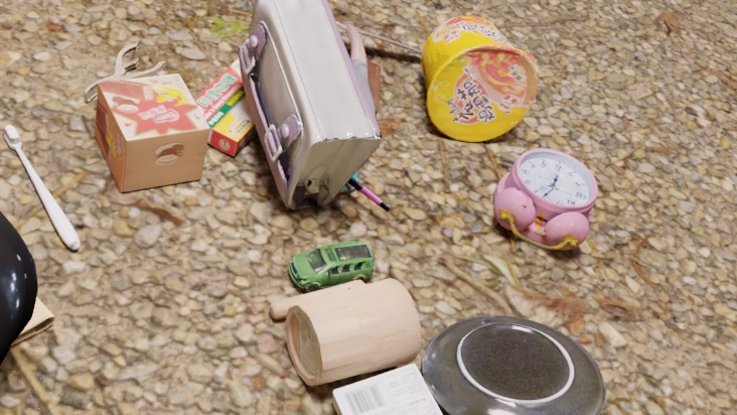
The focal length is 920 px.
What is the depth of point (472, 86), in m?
1.113
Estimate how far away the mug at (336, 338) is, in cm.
88.6
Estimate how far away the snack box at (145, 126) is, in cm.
99.0
